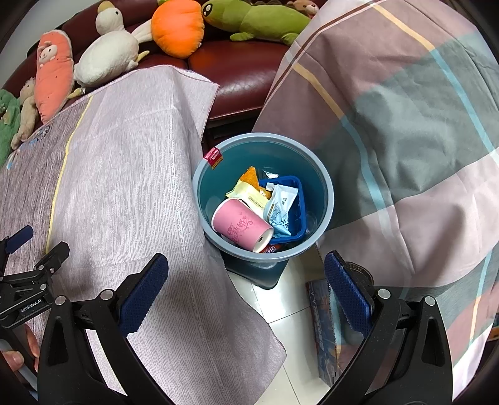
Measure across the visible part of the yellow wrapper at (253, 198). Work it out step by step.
True size ≈ 6.7 cm
Endpoints: (234, 187), (265, 205)
Size in the image = √((265 - 234)² + (205 - 187)²) = 36 px
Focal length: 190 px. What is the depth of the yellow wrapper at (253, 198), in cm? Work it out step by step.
Depth = focal length · true size / size in the image = 190 · 6.7 / 36 = 35.4 cm
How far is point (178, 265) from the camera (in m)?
0.19
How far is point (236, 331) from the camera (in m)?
0.20
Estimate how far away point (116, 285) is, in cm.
16.9
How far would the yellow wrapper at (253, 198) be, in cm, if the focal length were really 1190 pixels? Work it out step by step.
Depth = focal length · true size / size in the image = 1190 · 6.7 / 36 = 221.5 cm
